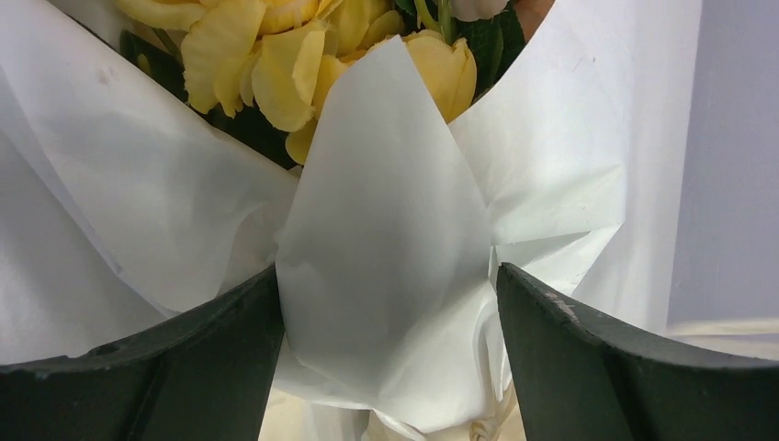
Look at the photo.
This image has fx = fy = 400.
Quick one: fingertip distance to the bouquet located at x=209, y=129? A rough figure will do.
8 cm
